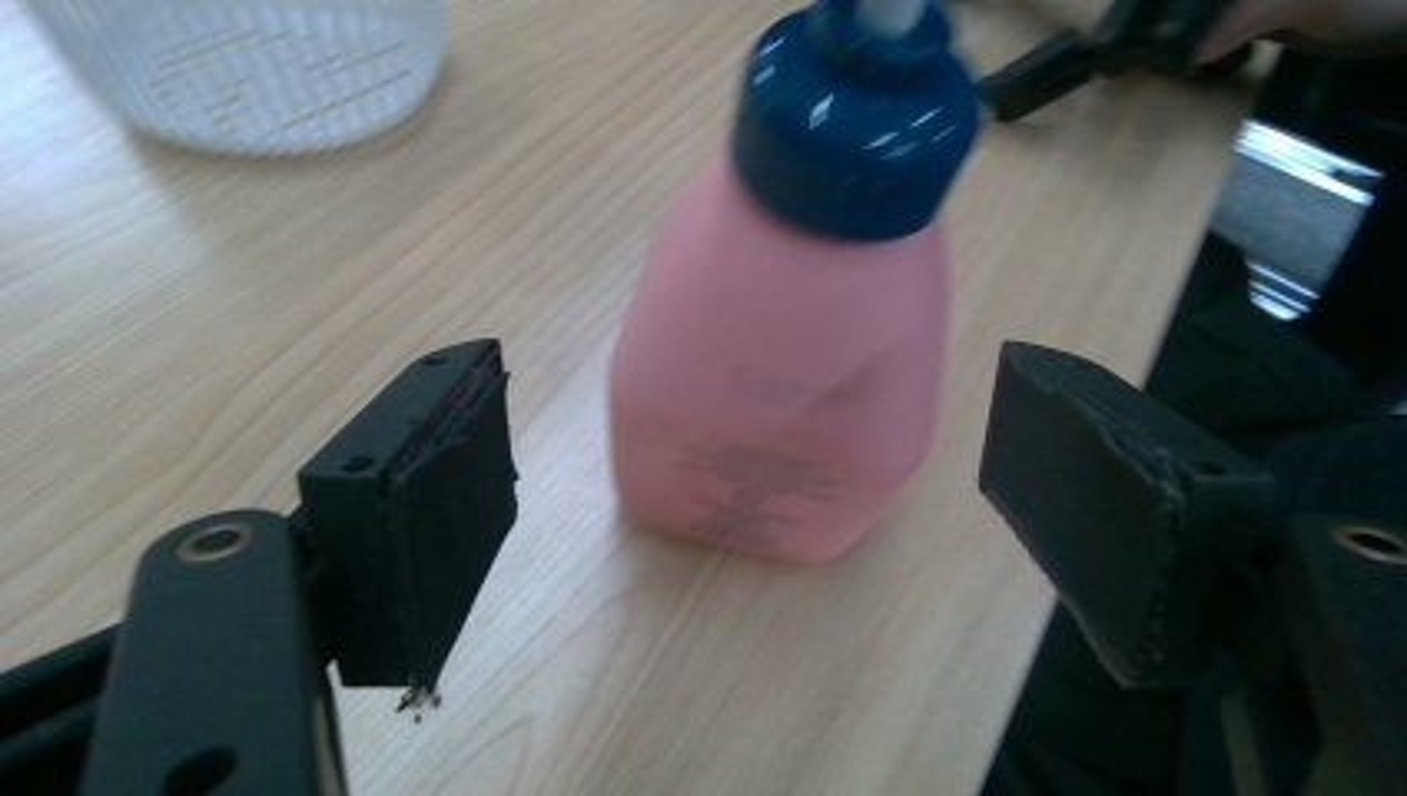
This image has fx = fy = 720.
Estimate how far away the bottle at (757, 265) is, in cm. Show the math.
Physical size ≈ 5.5 cm
Edges: (651, 250), (943, 293)
Size in the image = sqrt((943 - 651)^2 + (293 - 250)^2) = 295 px
Depth = focal length * physical size / size in the image = 720 * 5.5 / 295 = 13.4 cm
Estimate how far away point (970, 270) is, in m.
0.267
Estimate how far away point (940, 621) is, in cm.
19.9
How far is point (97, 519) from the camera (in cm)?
18.8
